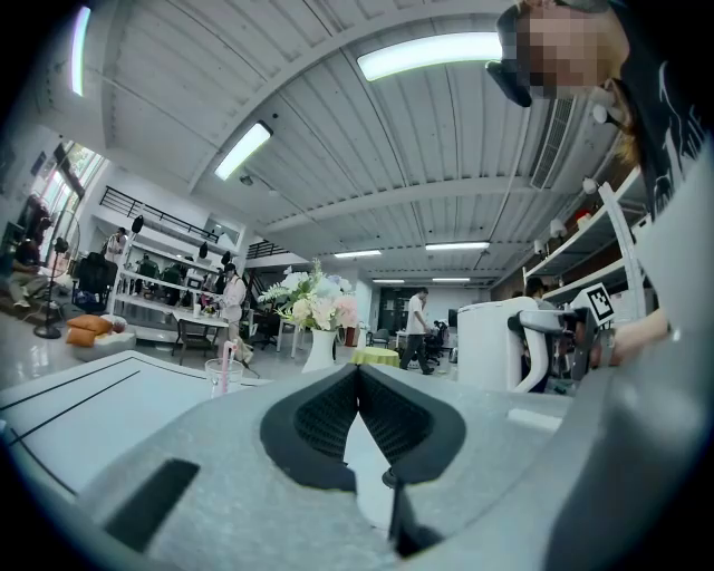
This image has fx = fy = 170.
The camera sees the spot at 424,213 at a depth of 2.81 metres.
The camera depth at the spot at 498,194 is 1.95 metres.
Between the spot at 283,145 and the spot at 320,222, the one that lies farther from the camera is the spot at 320,222.
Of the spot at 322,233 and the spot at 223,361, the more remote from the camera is the spot at 322,233.
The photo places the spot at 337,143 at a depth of 1.67 metres.
